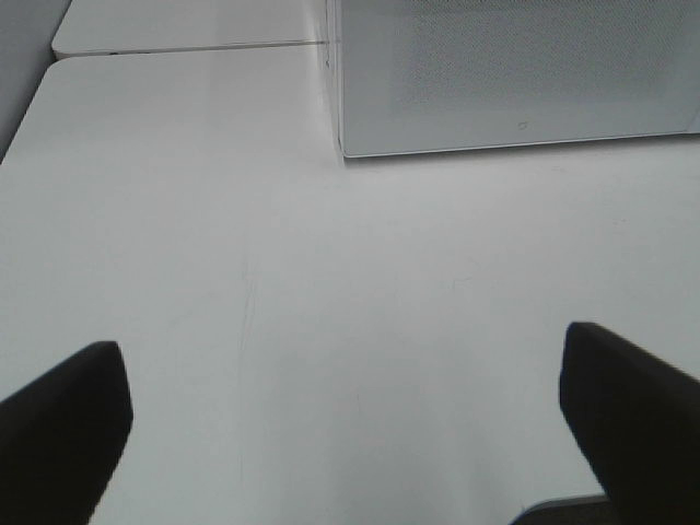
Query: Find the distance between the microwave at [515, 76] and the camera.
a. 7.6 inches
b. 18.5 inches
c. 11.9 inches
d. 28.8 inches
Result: b.
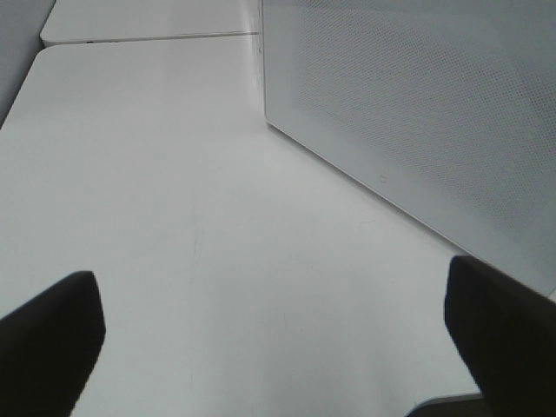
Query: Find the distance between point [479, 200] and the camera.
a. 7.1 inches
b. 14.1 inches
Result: b.
